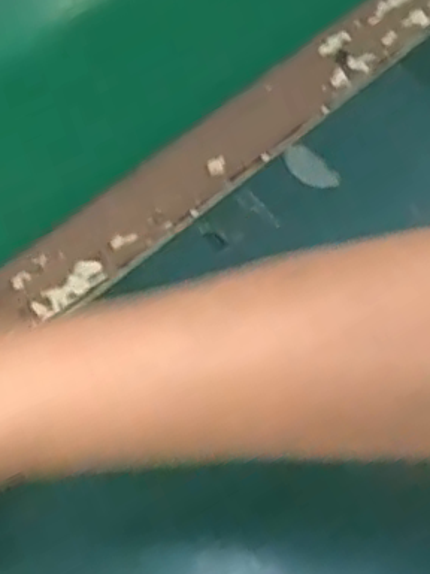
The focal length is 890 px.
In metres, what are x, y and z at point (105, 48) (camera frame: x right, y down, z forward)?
(-0.073, -0.158, 0.576)

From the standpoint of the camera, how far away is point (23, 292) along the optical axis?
1.485 feet

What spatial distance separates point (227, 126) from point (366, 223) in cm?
9.5

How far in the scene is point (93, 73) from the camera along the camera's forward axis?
575 millimetres

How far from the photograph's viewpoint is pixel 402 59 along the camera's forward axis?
21.61 inches

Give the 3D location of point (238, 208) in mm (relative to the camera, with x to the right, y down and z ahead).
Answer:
(13, -43, 491)

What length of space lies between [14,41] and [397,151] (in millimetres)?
250

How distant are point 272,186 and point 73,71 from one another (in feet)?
0.546

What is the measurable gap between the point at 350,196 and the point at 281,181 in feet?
0.129

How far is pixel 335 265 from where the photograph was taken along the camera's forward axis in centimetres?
28.1

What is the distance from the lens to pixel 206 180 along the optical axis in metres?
0.493

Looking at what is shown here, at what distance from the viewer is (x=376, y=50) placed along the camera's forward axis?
0.543 metres

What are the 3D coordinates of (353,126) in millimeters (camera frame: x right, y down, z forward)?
(82, -95, 526)

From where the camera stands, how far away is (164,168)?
49.1 cm

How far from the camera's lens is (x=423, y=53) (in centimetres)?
55.3

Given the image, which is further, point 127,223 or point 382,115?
point 382,115

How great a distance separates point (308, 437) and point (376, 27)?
35.6cm

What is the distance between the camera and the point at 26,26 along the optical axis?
21.80 inches

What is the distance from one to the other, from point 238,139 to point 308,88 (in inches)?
2.34
